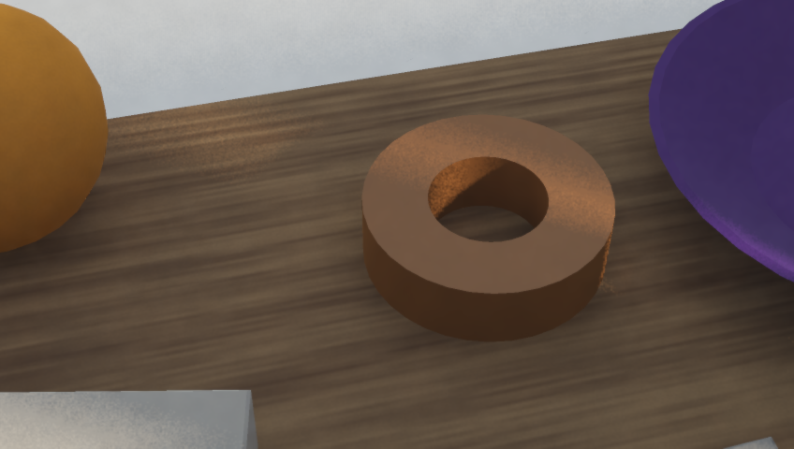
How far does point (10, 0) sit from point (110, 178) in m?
1.363

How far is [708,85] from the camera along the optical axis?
379 millimetres

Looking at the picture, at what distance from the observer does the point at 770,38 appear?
395 mm

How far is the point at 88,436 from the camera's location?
28.0cm

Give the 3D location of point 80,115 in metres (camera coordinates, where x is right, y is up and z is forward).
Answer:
(-0.080, 0.028, 0.325)

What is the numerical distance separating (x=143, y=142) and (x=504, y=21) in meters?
1.274

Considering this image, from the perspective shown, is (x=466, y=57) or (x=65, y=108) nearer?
(x=65, y=108)

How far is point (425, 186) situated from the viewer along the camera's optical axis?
13.45 inches

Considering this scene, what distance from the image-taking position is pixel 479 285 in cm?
31.7

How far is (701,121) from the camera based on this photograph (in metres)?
0.369

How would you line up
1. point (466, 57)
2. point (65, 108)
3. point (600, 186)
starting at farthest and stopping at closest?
point (466, 57) > point (600, 186) > point (65, 108)

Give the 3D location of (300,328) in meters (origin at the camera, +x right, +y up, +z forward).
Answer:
(-0.025, -0.027, 0.332)

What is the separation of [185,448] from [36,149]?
0.087 metres

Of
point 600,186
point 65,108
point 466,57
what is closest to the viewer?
point 65,108

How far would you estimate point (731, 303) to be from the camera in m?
0.339

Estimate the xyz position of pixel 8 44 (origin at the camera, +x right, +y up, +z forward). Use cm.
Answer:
(-9.6, 4.5, 31.7)

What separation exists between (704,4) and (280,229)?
54.50 inches

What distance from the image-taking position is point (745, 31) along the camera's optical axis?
39.3 centimetres

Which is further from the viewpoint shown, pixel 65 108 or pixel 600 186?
pixel 600 186

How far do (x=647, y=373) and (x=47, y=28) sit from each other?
0.582ft

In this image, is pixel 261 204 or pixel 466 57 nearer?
pixel 261 204

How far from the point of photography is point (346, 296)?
340mm

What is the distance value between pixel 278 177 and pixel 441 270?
7.2cm
